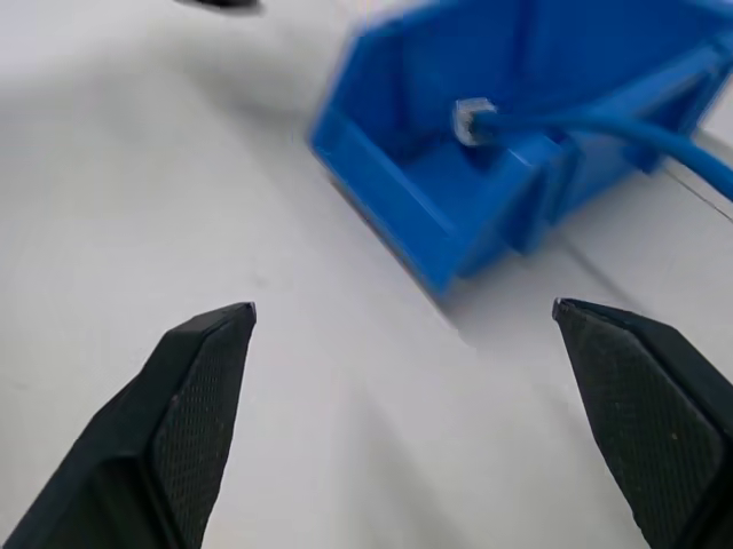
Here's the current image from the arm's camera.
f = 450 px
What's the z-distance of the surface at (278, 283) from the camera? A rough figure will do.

About 9 in.

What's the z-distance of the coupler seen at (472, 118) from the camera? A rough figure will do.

About 10 in.

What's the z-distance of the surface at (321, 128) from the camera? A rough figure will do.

About 9 in.

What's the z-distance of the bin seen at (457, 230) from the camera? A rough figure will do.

About 7 in.

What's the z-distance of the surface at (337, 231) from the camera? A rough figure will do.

About 10 in.

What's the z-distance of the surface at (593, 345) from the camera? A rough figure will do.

About 3 in.

